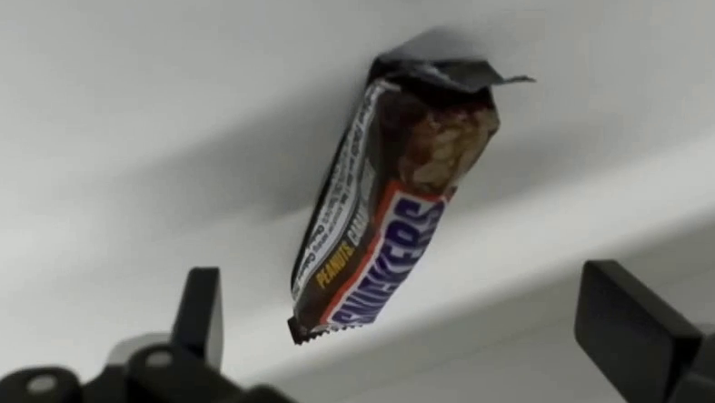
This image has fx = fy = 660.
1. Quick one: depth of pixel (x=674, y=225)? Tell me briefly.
Maybe 0.328 m.
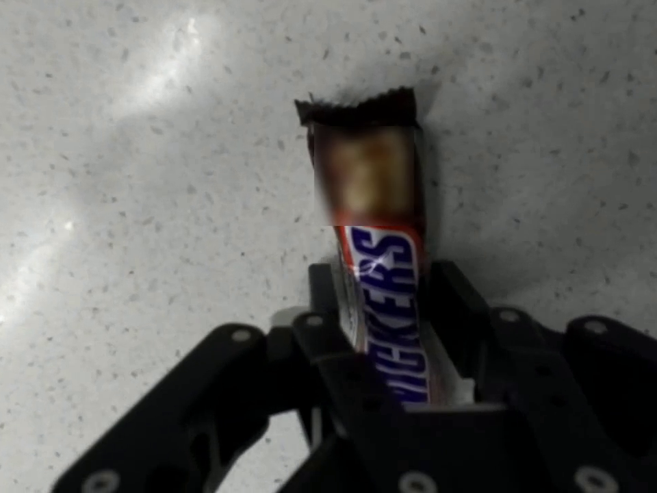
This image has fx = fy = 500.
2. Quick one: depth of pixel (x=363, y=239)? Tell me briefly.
Maybe 0.144 m.
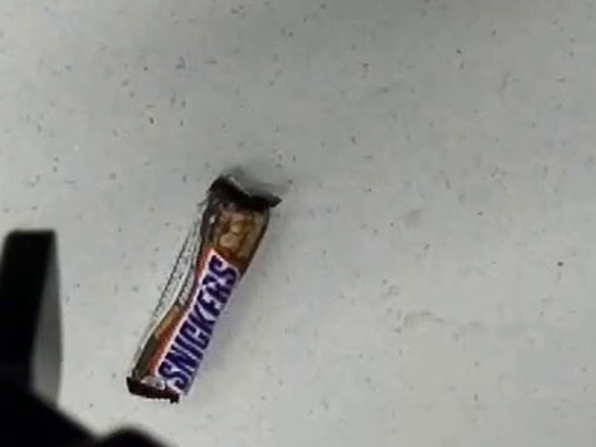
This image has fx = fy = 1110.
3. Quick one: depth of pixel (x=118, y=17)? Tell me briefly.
Maybe 0.490 m.
